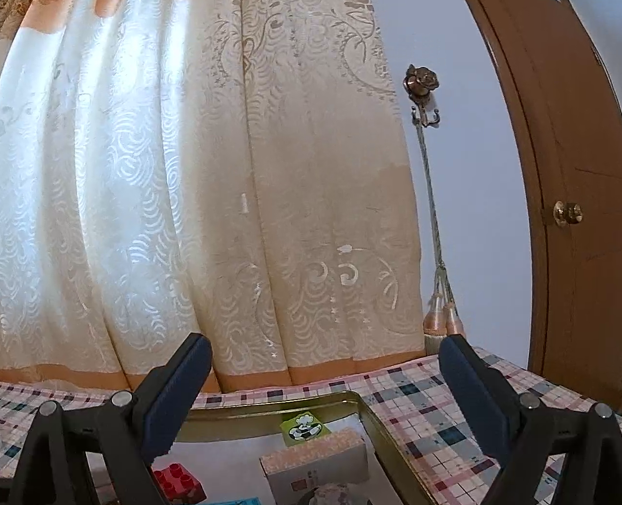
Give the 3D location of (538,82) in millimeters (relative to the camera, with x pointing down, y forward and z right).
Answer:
(-453, 520, 594)

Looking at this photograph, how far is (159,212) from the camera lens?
0.338 m

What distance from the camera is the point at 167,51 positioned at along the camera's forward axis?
0.347 metres

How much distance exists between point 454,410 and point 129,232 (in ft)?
1.450

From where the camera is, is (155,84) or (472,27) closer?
(155,84)

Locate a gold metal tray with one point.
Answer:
(394, 447)

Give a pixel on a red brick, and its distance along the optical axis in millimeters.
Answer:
(177, 483), 148 millimeters

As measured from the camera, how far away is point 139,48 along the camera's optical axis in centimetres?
31.0

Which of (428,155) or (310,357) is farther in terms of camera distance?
(428,155)

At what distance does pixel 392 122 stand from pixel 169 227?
1.059 ft

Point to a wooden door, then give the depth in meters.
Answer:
(578, 209), 0.468 meters

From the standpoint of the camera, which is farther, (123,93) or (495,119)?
(495,119)

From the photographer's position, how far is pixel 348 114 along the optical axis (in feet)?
1.171

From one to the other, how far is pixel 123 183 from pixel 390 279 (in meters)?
0.379

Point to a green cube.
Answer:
(303, 427)

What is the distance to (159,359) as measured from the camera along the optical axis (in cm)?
36.0

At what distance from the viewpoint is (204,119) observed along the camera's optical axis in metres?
0.350

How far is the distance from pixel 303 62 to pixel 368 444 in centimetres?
44.6

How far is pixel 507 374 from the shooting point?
1.001ft

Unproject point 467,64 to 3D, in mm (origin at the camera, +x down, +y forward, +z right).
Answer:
(-409, 486, 334)

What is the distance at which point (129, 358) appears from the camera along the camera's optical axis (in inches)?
14.09
